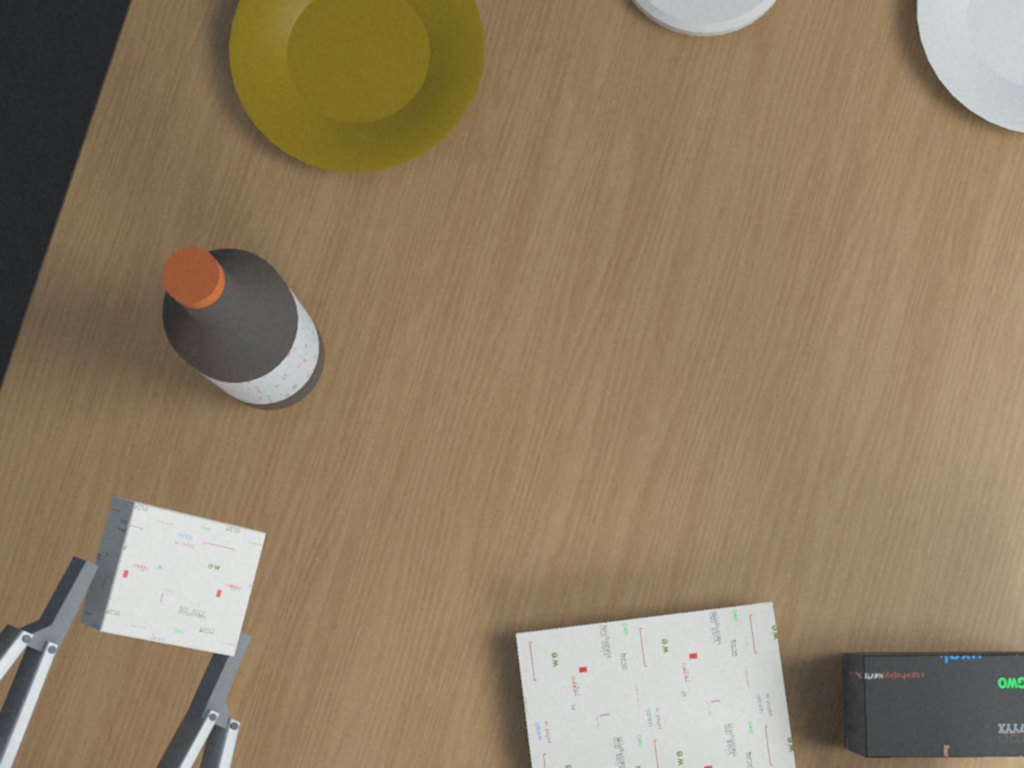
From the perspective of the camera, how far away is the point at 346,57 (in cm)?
124.6

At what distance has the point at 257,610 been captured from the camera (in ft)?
3.940

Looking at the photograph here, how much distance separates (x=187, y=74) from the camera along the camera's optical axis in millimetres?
1249

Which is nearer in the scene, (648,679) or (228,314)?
(228,314)

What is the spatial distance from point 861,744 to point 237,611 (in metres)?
0.423

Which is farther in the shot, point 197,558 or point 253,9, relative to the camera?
point 253,9

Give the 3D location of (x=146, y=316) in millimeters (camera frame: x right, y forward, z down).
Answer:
(-254, 1227, -47)

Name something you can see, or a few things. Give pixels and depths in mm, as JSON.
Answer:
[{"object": "plate", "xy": [356, 76], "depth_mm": 1244}]

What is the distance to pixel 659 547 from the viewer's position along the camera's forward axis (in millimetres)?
1206

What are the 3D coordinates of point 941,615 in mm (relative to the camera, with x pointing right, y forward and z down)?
(292, 1199, 158)

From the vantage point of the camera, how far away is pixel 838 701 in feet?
3.912

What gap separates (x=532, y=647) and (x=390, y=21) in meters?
0.450

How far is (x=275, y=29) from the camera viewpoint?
4.081 ft

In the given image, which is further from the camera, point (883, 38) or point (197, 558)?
point (883, 38)

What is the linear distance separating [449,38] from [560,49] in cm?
7.9

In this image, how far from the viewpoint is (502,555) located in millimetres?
1205

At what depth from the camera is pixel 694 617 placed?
1.176 m

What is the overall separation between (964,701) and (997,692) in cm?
2.2
